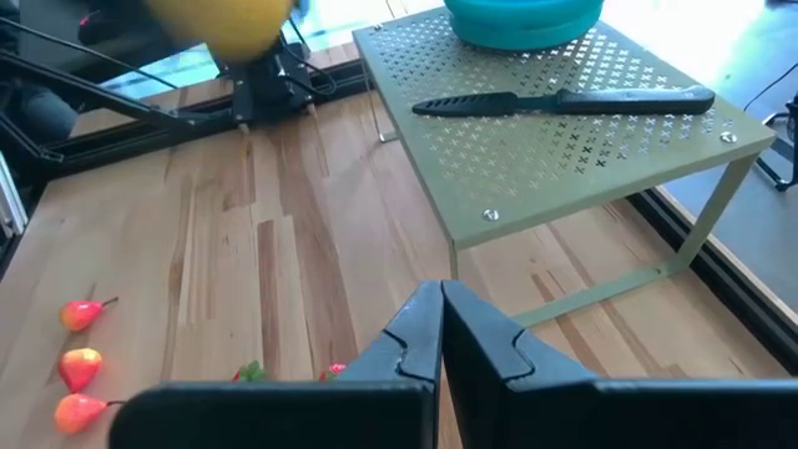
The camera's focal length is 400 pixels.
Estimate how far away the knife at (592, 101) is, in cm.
29.0
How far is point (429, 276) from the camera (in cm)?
40.8
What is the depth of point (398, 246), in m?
0.438
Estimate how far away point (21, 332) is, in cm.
42.6
